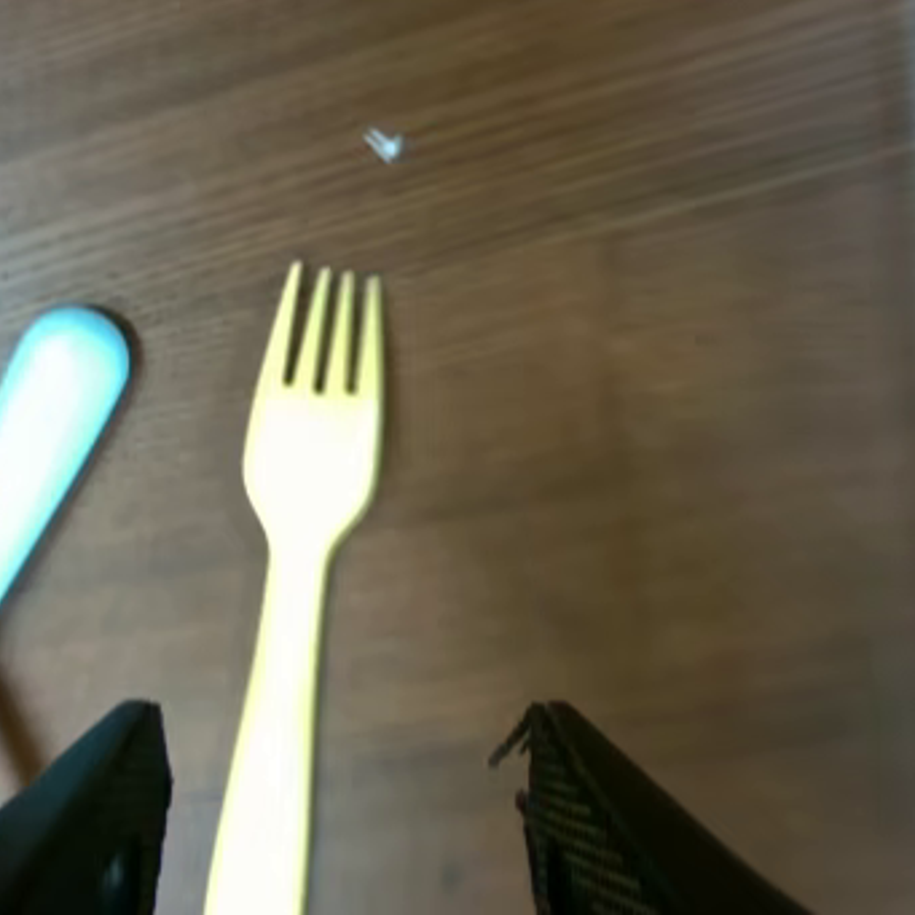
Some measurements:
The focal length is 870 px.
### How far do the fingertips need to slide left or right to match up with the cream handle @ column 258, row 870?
2.1 cm left

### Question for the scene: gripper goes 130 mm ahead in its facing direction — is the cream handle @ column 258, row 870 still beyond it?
no

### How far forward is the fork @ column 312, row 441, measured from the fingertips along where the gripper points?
9.0 cm

